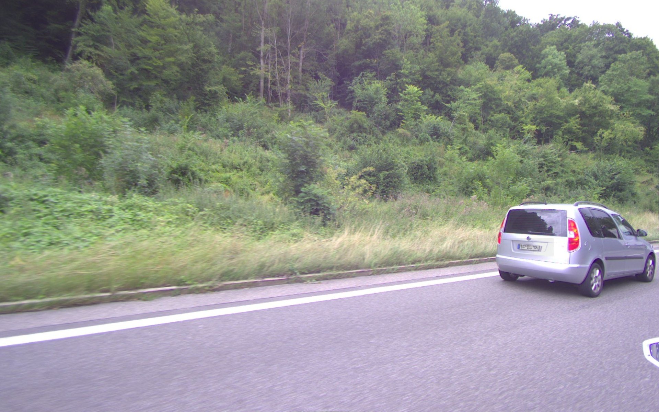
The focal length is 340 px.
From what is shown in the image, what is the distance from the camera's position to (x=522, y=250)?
5.28m

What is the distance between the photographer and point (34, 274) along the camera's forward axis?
518cm

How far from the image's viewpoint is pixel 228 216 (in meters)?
10.2

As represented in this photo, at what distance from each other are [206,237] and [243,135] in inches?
1023

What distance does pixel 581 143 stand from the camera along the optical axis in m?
62.1

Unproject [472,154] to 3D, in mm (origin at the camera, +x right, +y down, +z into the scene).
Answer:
(19006, -6996, 45679)

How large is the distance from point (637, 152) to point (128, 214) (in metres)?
84.3

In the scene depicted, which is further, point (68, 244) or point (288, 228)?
point (288, 228)

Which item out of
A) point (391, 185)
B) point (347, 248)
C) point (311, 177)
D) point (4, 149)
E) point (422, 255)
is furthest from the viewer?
point (391, 185)

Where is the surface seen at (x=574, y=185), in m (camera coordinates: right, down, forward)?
(30.48, -2.73, 42.43)

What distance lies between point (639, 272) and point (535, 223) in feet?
16.0

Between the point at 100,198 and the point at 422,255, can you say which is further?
the point at 100,198

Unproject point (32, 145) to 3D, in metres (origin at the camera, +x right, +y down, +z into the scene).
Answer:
(-17.18, -3.49, 19.35)

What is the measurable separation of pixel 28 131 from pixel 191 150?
887 cm

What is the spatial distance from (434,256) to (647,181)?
57.5 meters

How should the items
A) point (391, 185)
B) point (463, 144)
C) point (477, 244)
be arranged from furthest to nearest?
point (463, 144) > point (391, 185) > point (477, 244)

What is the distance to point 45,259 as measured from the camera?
18.6ft

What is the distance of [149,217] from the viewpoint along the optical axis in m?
8.75

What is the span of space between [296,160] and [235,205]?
3054mm

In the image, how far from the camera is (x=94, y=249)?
5.95m

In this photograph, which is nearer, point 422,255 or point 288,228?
point 422,255

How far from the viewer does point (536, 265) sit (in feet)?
16.9

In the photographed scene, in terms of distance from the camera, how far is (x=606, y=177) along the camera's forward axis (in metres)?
44.0
